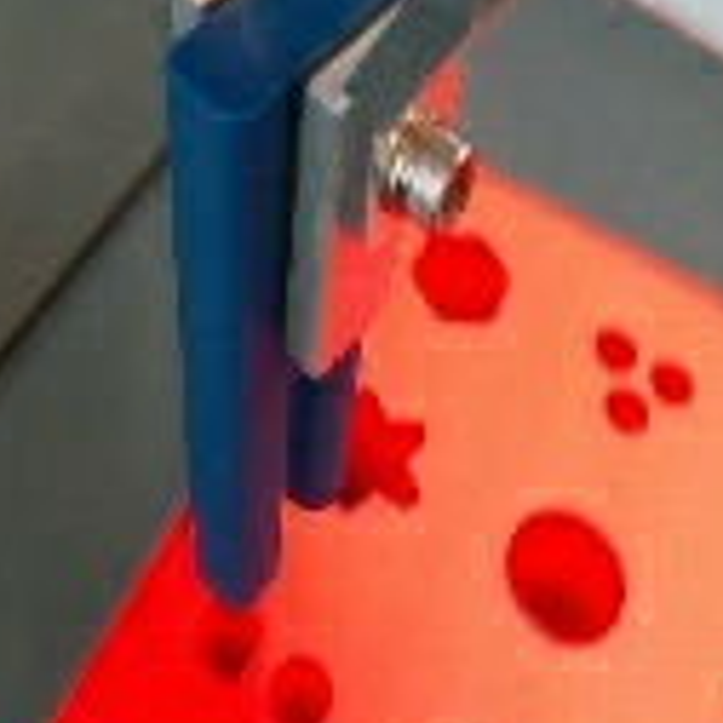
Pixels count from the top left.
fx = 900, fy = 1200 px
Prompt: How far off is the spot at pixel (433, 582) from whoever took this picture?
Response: roughly 275mm

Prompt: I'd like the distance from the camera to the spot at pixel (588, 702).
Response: roughly 262mm

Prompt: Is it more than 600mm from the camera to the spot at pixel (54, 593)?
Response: no

